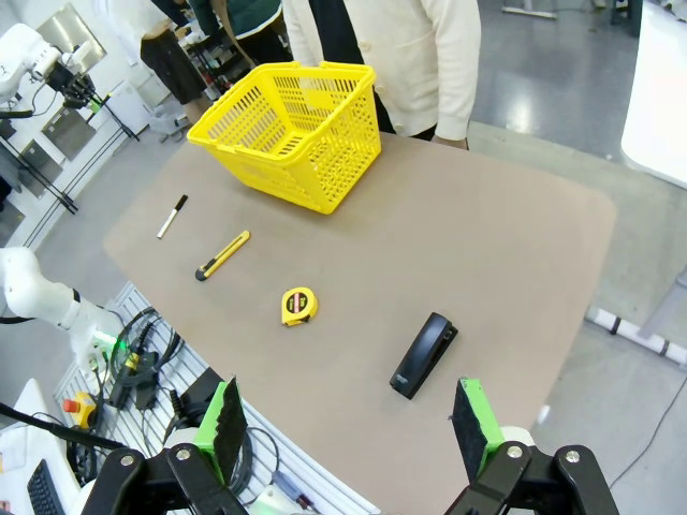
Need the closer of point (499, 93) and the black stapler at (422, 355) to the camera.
the black stapler at (422, 355)
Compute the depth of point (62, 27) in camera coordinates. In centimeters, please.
274cm
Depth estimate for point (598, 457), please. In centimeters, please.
103cm
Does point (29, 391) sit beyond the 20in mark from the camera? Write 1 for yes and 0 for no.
1
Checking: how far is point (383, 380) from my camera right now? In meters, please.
0.53m
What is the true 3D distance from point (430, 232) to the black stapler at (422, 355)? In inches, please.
9in
